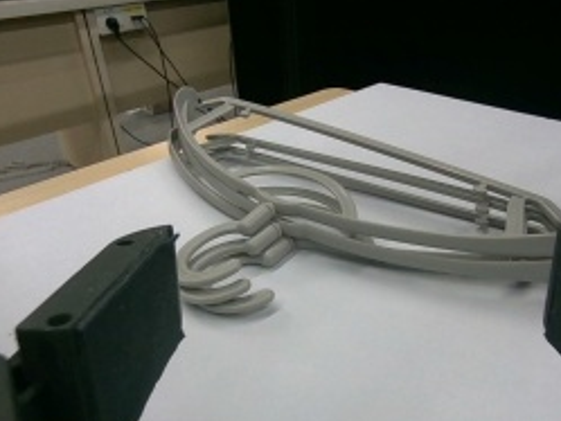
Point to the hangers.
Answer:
(354, 219)

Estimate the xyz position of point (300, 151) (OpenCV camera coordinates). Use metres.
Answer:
(0.020, -0.056, 0.467)

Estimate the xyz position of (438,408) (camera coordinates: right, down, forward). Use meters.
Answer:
(0.076, 0.096, 0.228)

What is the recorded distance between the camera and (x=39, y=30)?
59.38 inches

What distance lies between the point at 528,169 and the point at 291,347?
0.991ft

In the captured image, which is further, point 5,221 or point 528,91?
point 528,91

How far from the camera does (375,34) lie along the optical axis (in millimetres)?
1285

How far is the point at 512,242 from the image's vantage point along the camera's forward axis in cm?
28.3

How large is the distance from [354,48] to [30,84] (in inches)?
38.82

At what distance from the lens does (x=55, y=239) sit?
1.288ft

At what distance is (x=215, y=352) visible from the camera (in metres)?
0.273

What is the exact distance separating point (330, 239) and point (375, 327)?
7.6 centimetres

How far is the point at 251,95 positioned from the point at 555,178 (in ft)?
4.264

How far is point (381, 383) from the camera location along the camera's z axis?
9.61 inches

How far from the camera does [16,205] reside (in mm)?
485

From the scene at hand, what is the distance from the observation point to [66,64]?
5.220 ft

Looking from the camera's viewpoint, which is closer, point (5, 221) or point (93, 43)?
point (5, 221)

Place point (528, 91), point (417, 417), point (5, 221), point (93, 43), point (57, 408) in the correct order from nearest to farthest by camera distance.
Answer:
point (57, 408), point (417, 417), point (5, 221), point (528, 91), point (93, 43)
